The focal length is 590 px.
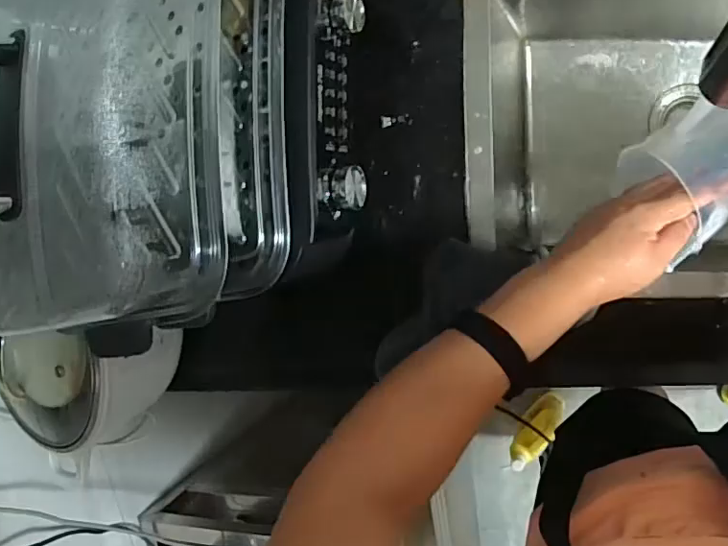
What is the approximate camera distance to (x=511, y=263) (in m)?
0.574

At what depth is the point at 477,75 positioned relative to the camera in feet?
1.824

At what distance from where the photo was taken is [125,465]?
0.862m

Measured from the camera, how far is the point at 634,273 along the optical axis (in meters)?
0.407

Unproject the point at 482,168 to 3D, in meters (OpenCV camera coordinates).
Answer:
(0.113, -0.104, 0.570)

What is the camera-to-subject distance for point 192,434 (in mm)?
1055

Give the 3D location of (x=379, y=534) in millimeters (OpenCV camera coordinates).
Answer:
(3, 152, 325)

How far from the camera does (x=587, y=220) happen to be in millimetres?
443

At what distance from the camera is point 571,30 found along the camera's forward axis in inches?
27.19

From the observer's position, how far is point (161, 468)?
926mm

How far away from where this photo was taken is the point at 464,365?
0.391 m
